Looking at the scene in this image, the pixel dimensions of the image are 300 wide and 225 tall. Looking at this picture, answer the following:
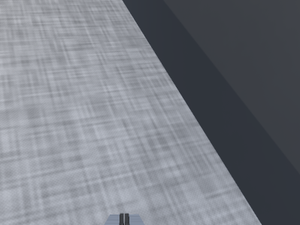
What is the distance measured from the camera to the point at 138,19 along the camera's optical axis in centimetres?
85.3

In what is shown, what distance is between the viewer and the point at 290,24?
0.409 m

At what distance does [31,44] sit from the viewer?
1.007ft

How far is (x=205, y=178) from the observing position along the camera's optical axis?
239 mm

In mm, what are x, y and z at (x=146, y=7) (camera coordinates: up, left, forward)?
(294, 14, 794)

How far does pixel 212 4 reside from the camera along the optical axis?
547 millimetres

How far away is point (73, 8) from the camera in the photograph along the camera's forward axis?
1.242 ft

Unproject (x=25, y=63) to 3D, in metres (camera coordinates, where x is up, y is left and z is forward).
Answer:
(0.052, 0.134, 0.283)

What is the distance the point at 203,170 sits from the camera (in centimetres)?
24.5

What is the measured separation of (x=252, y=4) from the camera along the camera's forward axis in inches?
18.20

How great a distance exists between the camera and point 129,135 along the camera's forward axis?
25.1 centimetres
